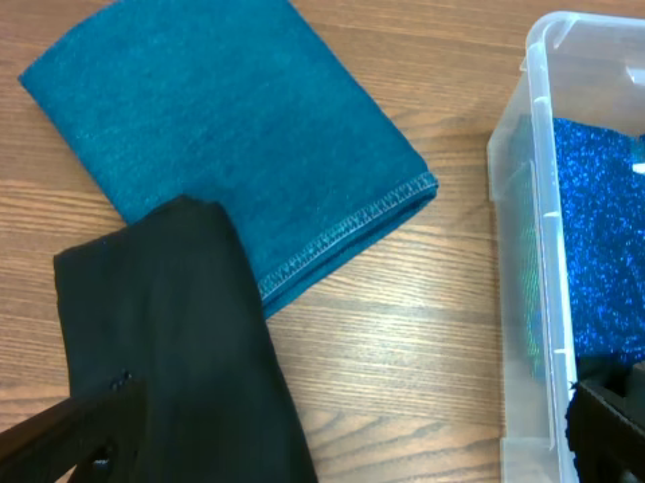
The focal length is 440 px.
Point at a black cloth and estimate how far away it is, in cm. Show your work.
Pixel: (156, 286)
Edges: (73, 394), (268, 333)
Size in pixels = sqrt((268 - 73)^2 + (394 - 333)^2) = 204 px
Physical size ≈ 14.5 cm
Distance = focal length * physical size / size in pixels = 440 * 14.5 / 204 = 31.3 cm
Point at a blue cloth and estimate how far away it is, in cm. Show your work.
Pixel: (207, 106)
Edges: (127, 220), (328, 50)
Size in pixels = sqrt((328 - 127)^2 + (220 - 50)^2) = 263 px
Physical size ≈ 21.9 cm
Distance = focal length * physical size / size in pixels = 440 * 21.9 / 263 = 36.6 cm
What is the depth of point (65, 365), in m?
0.339
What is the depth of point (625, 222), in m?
0.357
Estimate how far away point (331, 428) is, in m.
0.342
